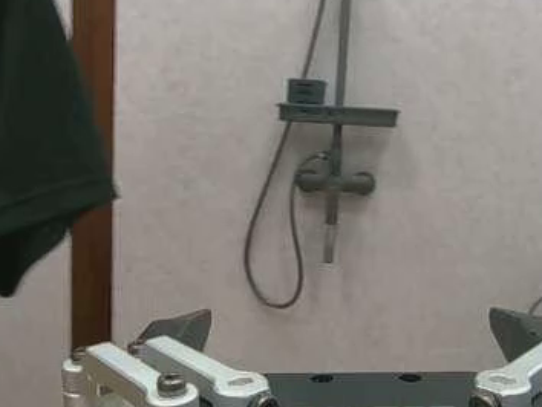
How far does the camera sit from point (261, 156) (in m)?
1.54

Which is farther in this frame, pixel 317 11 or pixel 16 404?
pixel 16 404

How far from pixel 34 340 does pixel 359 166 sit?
993mm

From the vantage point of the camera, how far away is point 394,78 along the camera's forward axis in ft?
4.81

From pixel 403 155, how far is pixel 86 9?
95.3 centimetres

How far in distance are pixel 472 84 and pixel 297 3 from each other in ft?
1.56

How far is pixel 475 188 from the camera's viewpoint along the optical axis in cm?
146.8

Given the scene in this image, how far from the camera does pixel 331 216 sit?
1445 millimetres

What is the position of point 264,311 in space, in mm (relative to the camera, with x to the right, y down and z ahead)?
(-15, 280, 1590)

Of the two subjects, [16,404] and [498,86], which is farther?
[16,404]

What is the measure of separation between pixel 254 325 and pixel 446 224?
0.56 metres

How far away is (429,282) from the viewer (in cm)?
151.4

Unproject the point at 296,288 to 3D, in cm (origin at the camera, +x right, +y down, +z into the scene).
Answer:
(6.8, 21.9, 157.3)

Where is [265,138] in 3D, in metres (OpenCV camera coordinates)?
(-0.011, -0.166, 1.534)

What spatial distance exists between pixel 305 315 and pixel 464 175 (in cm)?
54.3

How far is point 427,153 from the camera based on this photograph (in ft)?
4.84

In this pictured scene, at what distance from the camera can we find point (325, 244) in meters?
1.46

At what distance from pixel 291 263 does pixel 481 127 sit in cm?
58.8

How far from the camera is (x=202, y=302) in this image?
5.286 ft

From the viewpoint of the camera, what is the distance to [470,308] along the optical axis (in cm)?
150.6
